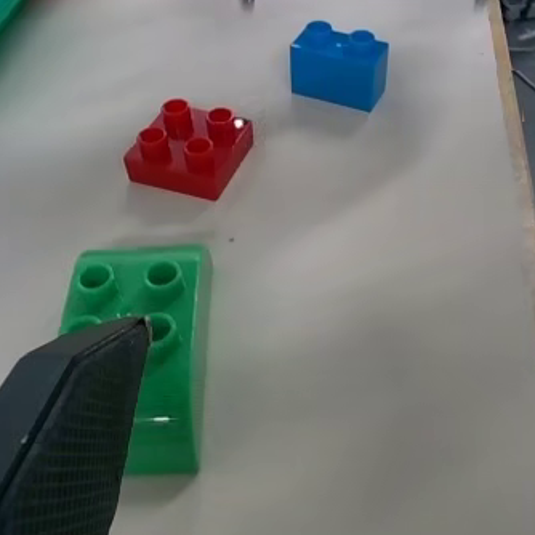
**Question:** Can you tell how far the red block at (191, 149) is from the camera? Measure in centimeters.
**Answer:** 20.1 cm

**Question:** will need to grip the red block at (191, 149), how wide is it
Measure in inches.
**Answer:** 1.3 in

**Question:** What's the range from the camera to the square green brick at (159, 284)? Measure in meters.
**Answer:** 0.158 m

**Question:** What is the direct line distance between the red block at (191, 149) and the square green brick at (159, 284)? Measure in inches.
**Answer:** 2.4 in

